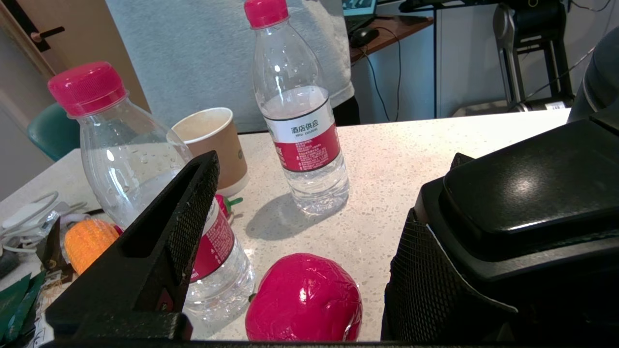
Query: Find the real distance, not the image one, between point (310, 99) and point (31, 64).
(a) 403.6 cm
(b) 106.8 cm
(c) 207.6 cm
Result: (c)
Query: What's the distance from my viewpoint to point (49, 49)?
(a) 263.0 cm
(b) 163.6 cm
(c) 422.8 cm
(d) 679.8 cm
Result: (b)
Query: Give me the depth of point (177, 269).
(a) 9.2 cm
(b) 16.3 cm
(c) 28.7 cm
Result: (a)
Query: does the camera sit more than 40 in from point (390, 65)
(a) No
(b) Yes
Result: (b)
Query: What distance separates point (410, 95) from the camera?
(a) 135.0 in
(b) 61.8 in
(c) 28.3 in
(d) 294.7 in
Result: (b)
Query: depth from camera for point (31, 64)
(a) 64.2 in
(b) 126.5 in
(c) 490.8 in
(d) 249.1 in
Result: (a)
